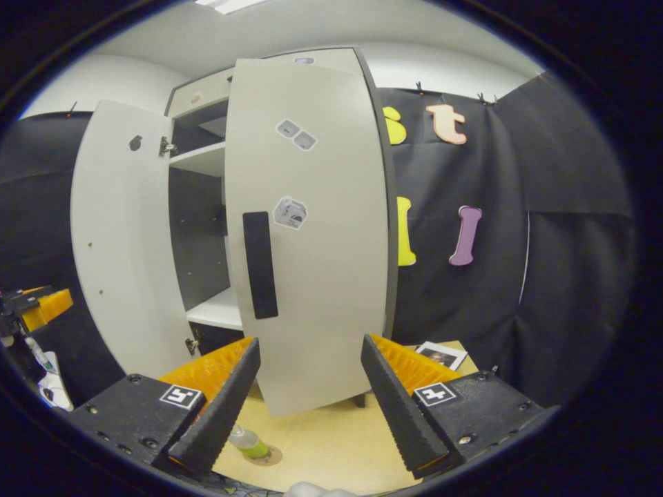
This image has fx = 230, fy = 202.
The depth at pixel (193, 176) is 50.0 centimetres.
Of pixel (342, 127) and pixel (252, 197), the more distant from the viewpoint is pixel (342, 127).
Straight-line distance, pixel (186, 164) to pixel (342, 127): 40.3 centimetres.
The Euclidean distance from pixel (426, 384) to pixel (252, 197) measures 26.3 centimetres.
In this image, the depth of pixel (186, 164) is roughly 42.8 centimetres.
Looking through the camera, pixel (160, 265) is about 39.2 centimetres away.
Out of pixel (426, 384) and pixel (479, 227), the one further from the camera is pixel (479, 227).
